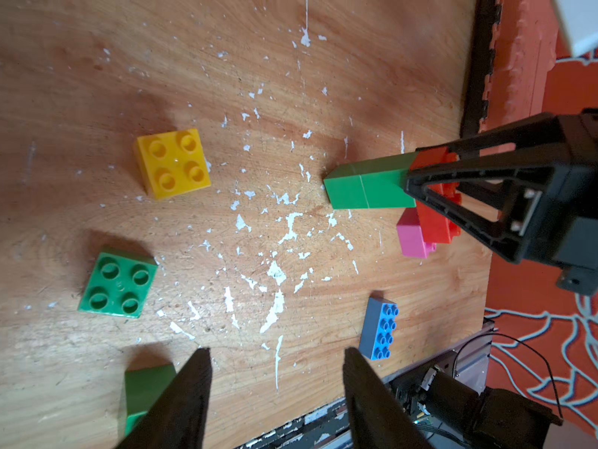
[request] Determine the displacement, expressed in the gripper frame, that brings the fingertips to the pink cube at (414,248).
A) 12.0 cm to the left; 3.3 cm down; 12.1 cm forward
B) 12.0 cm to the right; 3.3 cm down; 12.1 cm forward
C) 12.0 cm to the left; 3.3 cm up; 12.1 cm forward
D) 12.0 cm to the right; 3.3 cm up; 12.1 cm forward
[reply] B
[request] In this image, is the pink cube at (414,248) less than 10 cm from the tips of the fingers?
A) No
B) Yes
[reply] A
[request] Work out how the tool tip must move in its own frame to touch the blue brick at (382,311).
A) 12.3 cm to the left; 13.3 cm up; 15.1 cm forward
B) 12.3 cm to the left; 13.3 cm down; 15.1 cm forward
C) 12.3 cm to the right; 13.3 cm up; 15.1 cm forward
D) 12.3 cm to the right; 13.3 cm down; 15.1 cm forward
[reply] D
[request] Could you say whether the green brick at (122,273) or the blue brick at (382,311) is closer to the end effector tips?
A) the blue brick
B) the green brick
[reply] B
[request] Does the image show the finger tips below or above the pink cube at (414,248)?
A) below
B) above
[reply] A
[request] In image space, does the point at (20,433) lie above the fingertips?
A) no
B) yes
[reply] A
